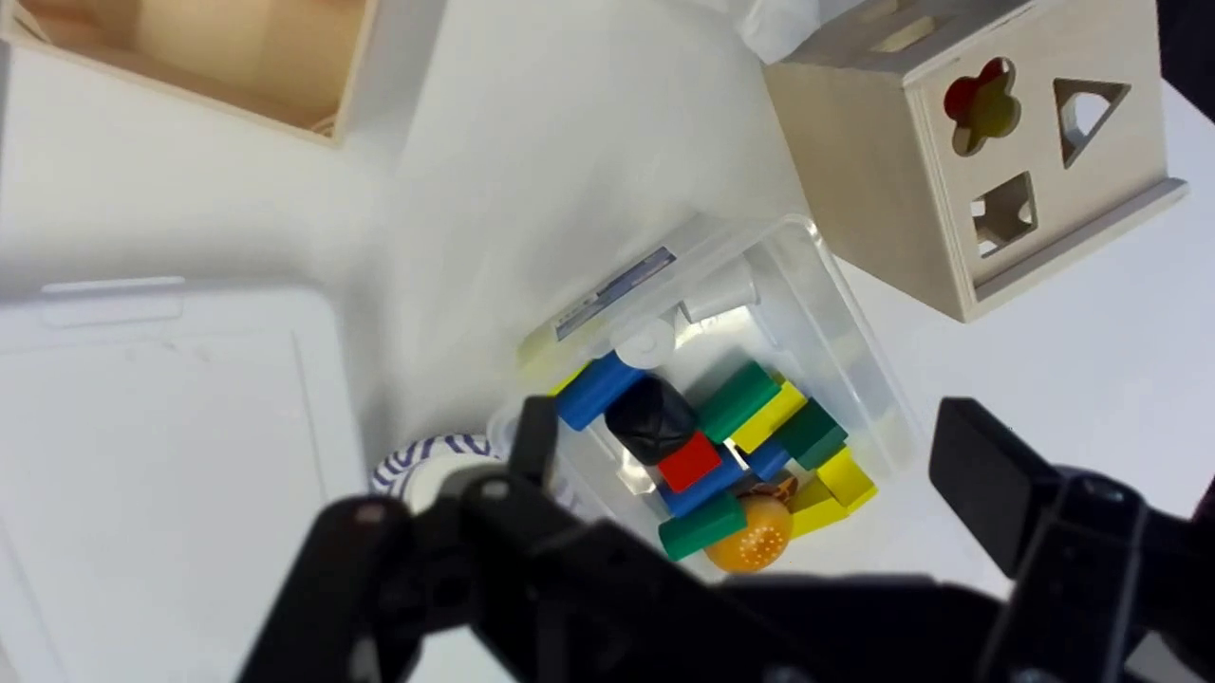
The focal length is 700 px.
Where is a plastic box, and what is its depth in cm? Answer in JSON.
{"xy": [824, 307], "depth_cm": 40.5}
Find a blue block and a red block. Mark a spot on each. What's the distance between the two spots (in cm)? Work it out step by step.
Blue block: at (597, 389), depth: about 44.7 cm
Red block: at (691, 463), depth: about 48.9 cm
Offset in the image plane: about 8.5 cm
Depth offset = 48.9 - 44.7 = 4.2 cm
Straight-line distance = sqrt(offset in the image plane^2 + depth offset^2) = sqrt(8.5^2 + 4.2^2) = 9.5 cm
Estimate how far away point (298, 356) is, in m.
0.376
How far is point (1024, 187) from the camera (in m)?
0.358
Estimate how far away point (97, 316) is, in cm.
33.8
